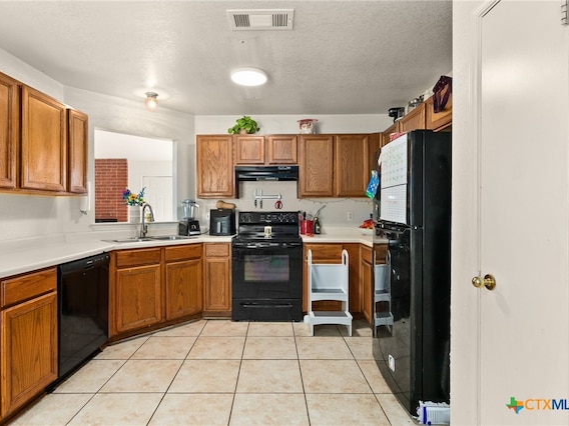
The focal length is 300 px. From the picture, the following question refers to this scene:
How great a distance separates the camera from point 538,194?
0.89 metres

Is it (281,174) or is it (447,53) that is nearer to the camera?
(447,53)

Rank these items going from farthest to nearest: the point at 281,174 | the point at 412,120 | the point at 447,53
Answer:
the point at 281,174, the point at 412,120, the point at 447,53

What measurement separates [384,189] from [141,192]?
8.46ft

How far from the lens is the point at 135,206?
3319 millimetres

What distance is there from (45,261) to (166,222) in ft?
5.84

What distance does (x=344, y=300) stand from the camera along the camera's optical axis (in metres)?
2.96

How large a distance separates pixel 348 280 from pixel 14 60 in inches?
135

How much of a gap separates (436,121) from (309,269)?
1706mm

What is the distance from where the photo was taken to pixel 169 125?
3.58 meters

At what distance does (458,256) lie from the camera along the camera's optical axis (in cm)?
130

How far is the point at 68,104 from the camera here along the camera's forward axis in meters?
2.80

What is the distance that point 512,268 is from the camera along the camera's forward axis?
99cm

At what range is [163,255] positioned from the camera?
2.87 m

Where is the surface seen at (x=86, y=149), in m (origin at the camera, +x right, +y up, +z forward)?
(-1.84, 0.59, 2.68)

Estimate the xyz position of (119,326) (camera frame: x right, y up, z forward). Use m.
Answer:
(-1.47, -1.01, 2.58)

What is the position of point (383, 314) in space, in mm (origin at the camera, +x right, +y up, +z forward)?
(677, -702, 2086)

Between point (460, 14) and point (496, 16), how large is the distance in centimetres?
26

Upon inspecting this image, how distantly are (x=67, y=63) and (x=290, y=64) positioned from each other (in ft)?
5.98

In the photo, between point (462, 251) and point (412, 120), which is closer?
point (462, 251)

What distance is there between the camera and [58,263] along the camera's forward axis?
1.90 metres

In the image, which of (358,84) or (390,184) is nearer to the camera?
(390,184)

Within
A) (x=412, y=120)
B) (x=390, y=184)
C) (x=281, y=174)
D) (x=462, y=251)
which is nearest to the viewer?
(x=462, y=251)
